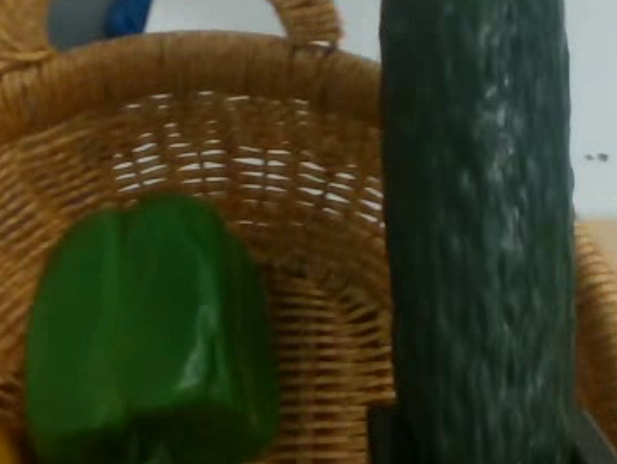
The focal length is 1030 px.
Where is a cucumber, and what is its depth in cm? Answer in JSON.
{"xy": [478, 246], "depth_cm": 14.5}
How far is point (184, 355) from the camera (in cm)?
27.6
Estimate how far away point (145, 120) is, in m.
0.334
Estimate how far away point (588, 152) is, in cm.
37.7
